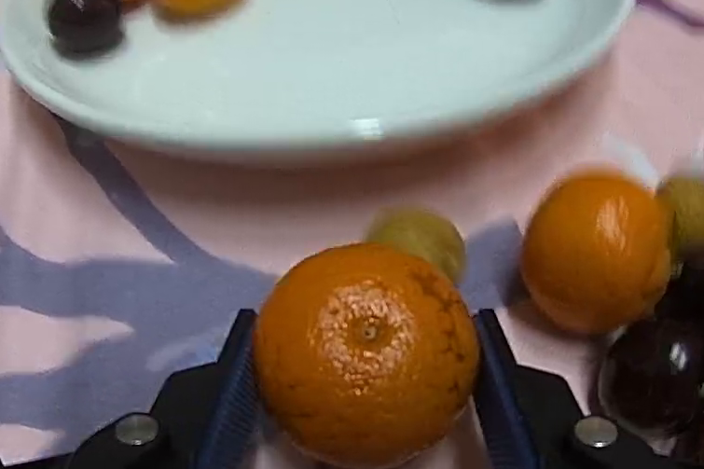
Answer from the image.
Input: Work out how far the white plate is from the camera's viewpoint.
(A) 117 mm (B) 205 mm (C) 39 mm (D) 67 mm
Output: (B)
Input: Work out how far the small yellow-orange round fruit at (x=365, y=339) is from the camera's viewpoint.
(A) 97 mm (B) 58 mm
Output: (A)
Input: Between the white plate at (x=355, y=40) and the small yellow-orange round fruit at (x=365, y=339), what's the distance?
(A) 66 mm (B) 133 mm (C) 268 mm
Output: (B)
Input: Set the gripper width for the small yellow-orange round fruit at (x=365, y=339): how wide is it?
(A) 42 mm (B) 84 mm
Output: (A)
